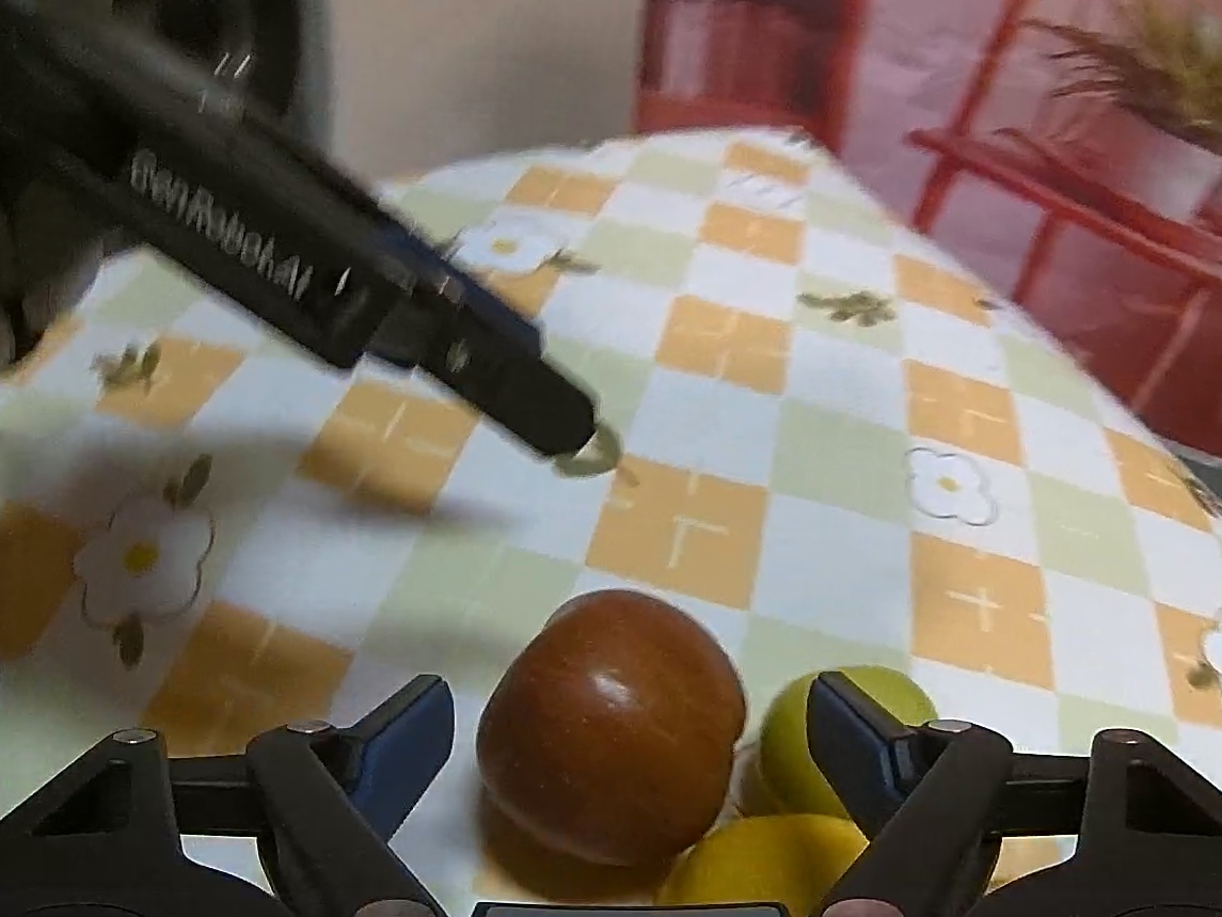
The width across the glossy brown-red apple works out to 0.056 m.
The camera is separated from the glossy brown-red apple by 0.157 m.
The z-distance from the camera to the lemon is 0.148 m.
